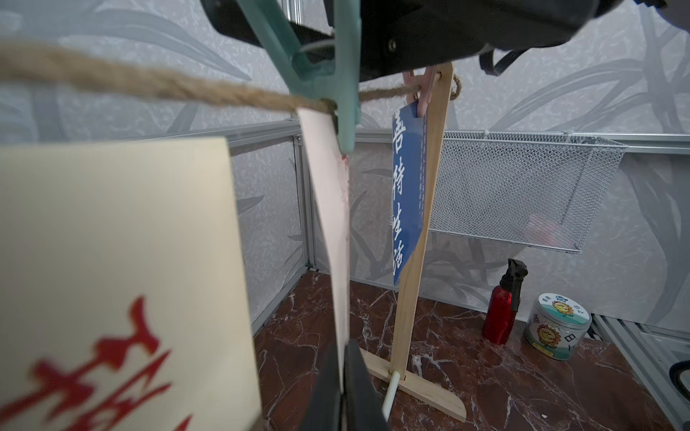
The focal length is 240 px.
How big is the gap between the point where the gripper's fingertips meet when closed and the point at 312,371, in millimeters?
424

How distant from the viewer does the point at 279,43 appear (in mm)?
87

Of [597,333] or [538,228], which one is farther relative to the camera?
[597,333]

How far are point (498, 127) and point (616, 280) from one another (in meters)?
0.409

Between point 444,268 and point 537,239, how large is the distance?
24.3cm

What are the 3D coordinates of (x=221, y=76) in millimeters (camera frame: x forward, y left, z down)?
(420, 212, -225)

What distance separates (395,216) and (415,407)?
1.217ft

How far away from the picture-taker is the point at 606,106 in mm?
438

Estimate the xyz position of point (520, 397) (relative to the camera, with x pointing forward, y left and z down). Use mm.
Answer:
(409, -300, 291)

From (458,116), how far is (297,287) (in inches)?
21.79

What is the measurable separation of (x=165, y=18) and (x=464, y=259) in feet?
2.388

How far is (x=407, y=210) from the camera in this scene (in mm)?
196

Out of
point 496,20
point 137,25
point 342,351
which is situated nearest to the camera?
point 496,20

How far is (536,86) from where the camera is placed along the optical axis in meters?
0.462

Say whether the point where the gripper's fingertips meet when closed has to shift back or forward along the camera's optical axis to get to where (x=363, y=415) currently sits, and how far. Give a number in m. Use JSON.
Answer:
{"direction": "back", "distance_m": 0.035}

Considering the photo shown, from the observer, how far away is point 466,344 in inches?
19.60

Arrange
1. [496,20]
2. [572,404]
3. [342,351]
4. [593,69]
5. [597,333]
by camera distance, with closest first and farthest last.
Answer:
[496,20], [342,351], [572,404], [593,69], [597,333]

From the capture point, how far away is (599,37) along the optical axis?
0.412 metres

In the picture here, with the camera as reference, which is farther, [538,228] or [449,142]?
[449,142]

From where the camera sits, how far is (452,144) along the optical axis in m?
0.520

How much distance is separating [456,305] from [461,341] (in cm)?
10.3

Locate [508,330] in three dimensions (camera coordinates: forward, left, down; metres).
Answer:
(0.487, -0.332, 0.219)

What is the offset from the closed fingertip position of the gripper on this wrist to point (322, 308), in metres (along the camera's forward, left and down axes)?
(0.494, 0.051, 0.164)

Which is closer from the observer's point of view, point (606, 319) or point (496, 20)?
point (496, 20)

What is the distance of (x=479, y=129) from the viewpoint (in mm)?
519

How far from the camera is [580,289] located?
0.558 meters

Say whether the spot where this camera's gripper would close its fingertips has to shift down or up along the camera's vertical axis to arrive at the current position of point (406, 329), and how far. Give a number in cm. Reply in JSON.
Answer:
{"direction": "down", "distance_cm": 11.7}
